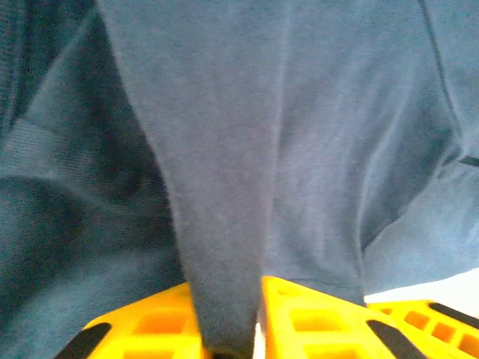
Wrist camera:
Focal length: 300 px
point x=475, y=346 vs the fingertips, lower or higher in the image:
Lower.
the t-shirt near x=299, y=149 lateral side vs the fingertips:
Right.
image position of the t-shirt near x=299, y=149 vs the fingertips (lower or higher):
Higher.
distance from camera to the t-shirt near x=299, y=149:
0.124 m.
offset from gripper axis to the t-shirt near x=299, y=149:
Right: 0.027 m, up: 0.029 m.
